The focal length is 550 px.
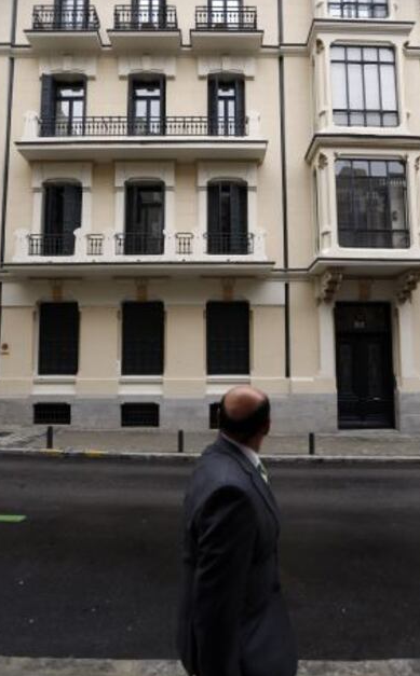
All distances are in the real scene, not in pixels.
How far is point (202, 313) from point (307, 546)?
12.0 m

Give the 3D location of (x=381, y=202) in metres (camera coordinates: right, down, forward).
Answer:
(5.35, -4.24, 17.27)

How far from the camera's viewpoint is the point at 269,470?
11212mm

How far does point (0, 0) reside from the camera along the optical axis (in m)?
19.3

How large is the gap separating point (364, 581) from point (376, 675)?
171cm

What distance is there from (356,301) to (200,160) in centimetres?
688

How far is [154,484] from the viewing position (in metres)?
9.65

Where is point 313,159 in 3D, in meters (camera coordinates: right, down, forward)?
(3.34, -5.78, 17.88)

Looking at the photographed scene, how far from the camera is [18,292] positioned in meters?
18.0

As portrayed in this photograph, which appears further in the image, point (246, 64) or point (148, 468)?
point (246, 64)

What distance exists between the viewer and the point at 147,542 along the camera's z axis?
252 inches

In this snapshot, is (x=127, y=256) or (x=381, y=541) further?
(x=127, y=256)

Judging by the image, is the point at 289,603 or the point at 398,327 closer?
the point at 289,603

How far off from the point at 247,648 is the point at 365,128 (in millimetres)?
17765

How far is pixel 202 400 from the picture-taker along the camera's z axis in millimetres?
17450

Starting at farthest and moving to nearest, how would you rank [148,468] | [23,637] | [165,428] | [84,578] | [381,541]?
[165,428]
[148,468]
[381,541]
[84,578]
[23,637]

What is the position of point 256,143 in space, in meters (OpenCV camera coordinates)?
(1.47, -6.16, 17.59)

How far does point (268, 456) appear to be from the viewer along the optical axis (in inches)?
490

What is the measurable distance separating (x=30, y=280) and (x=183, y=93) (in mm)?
8173

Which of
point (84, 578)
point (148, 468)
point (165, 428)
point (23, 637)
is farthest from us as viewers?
point (165, 428)

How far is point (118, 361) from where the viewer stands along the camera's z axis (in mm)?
17720

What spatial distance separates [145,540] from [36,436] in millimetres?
9667

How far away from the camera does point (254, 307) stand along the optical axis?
58.5 feet
